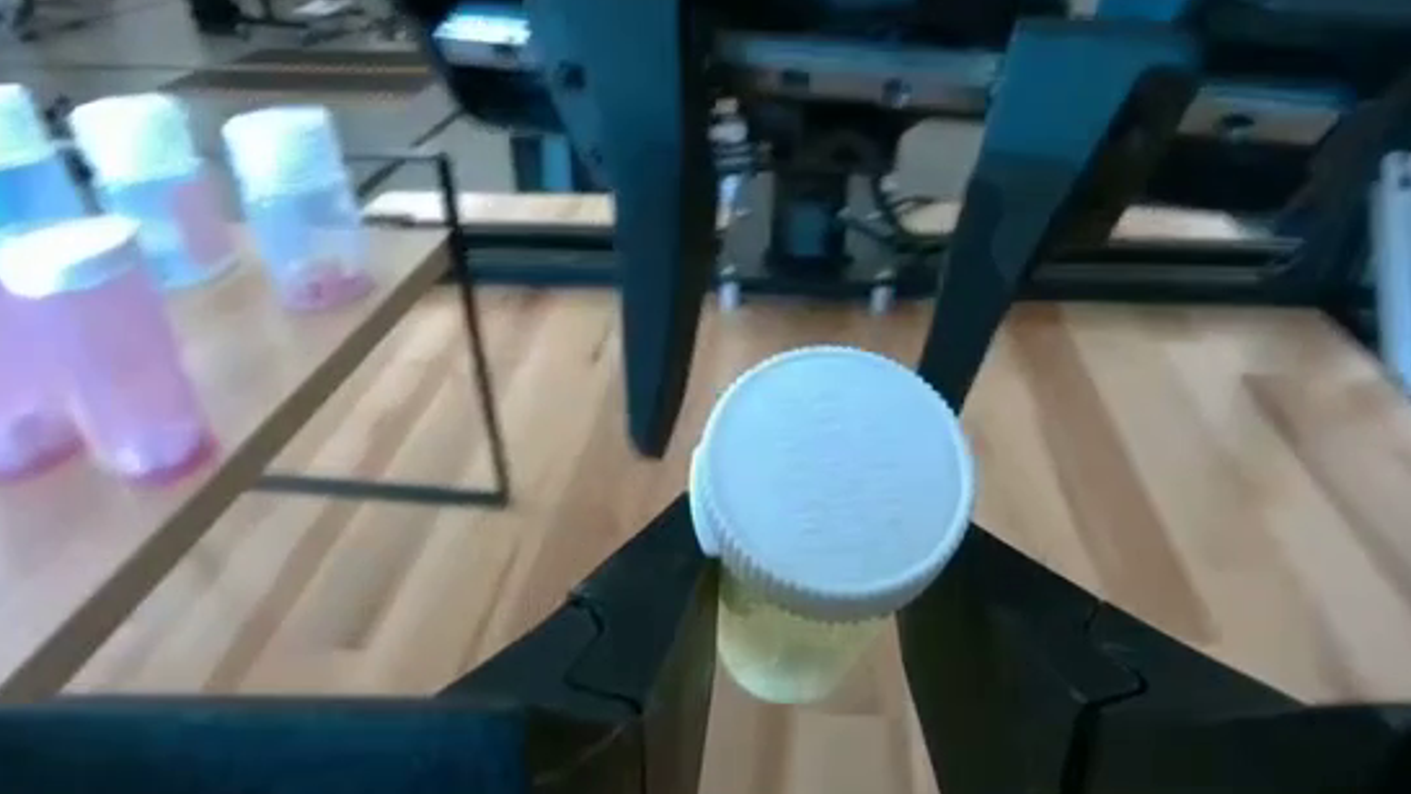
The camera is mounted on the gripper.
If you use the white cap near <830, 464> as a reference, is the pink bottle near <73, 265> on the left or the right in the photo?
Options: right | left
left
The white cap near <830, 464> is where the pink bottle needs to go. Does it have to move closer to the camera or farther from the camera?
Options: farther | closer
closer
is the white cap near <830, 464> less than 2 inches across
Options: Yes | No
Yes
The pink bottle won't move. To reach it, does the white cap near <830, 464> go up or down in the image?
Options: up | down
up
